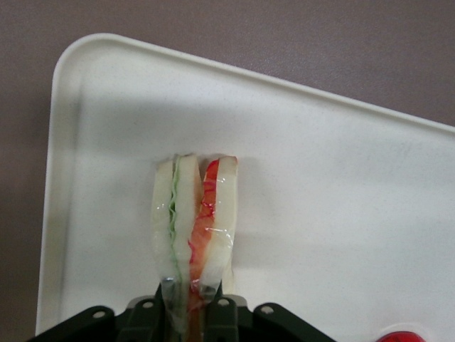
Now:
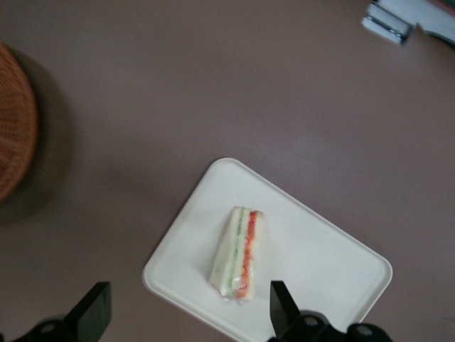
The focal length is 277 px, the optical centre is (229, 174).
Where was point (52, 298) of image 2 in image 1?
out of view
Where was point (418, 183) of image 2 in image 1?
out of view
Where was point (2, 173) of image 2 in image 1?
out of view
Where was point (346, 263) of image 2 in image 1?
out of view
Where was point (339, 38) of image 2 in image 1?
out of view
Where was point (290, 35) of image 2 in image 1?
out of view
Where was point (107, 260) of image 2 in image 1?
out of view
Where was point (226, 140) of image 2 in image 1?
out of view
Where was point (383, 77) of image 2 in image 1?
out of view
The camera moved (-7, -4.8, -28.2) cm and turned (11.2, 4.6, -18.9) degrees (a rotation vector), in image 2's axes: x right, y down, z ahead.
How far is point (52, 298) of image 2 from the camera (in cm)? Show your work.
In image 1: out of view, so can't triangulate
Estimated depth ≈ 46.7 cm
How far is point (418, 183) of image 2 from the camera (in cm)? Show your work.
In image 1: out of view, so can't triangulate
Estimated depth ≈ 47.5 cm
